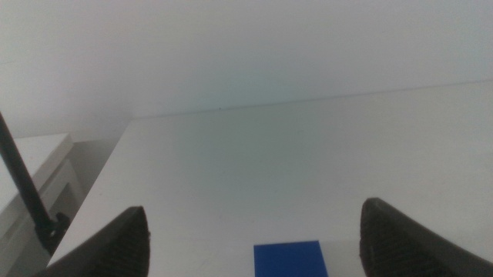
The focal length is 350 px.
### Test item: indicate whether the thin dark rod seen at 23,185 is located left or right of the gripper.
It's left for the thin dark rod seen at 23,185.

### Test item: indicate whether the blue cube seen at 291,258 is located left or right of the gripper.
It's right for the blue cube seen at 291,258.

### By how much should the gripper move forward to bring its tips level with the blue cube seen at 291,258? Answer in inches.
4.3 in forward.

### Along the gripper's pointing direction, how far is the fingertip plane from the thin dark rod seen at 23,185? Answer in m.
0.299 m or so.

